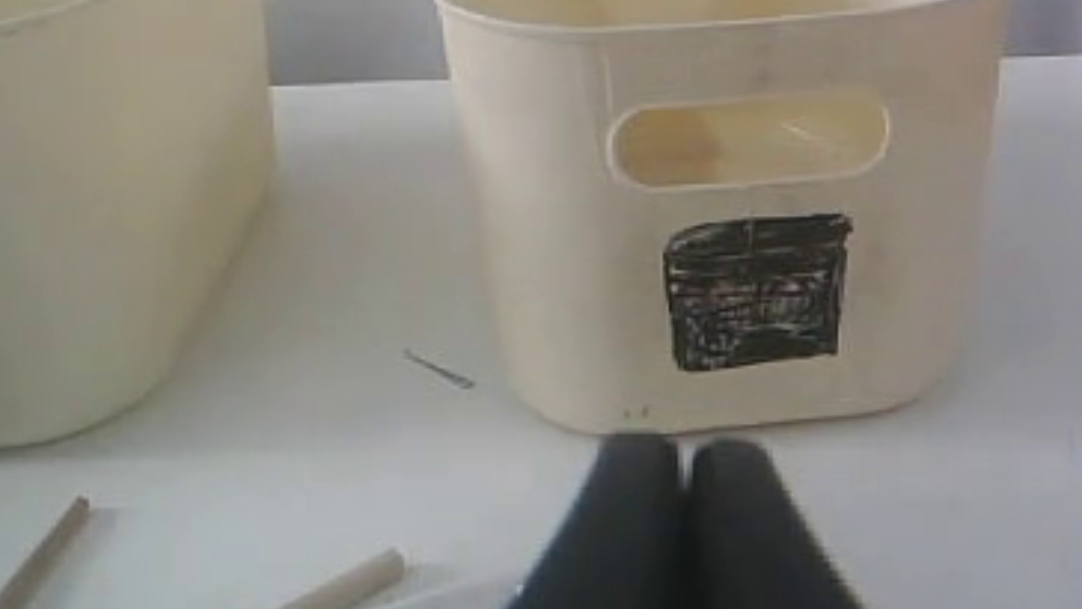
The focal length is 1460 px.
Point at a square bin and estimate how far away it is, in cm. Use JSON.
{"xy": [732, 87], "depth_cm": 38.1}
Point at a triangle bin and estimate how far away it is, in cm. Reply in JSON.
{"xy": [4, 176], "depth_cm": 42.0}
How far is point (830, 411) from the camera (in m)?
0.452
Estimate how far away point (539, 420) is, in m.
0.471
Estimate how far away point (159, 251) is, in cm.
48.5
